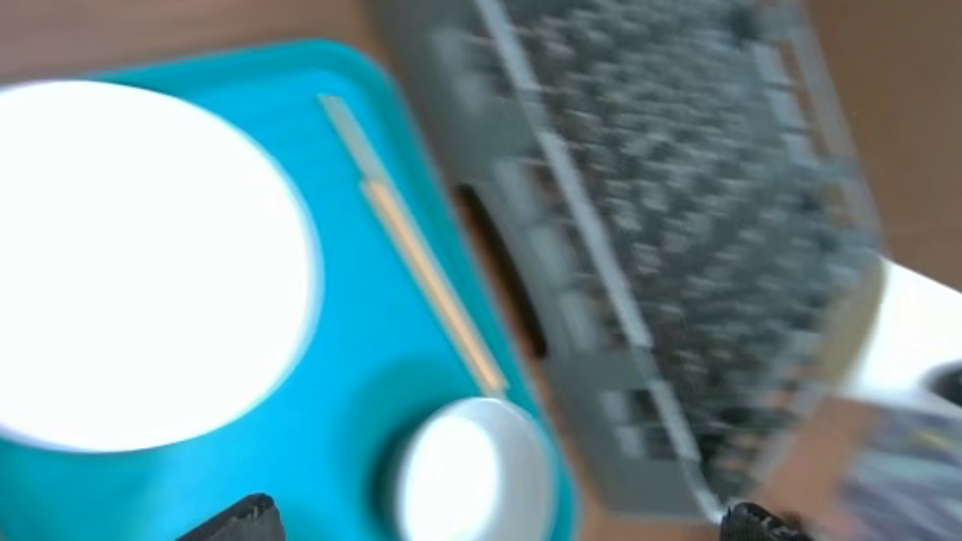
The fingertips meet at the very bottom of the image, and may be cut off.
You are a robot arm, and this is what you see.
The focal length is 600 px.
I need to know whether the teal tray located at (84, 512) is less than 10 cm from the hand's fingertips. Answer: no
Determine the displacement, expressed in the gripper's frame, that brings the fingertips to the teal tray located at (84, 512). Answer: 20.6 cm to the left, 14.5 cm down and 14.9 cm forward
